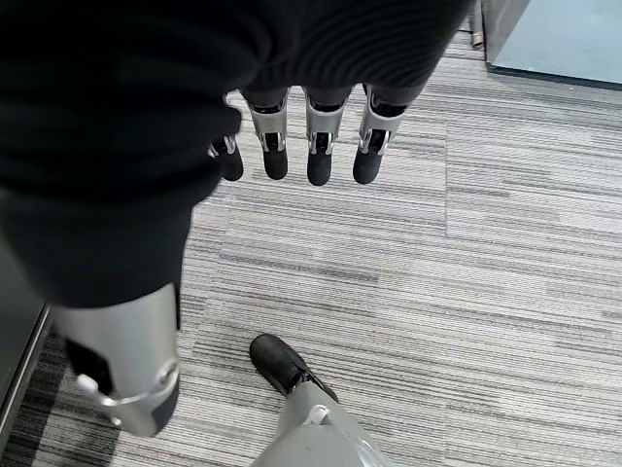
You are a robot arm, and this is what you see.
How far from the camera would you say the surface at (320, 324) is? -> 0.55 m
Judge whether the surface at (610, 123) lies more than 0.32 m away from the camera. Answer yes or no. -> yes
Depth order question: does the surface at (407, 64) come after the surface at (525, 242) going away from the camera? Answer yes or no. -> no
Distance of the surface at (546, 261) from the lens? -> 0.57 m
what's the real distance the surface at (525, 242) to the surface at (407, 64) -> 0.66 m
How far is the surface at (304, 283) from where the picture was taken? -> 0.57 m
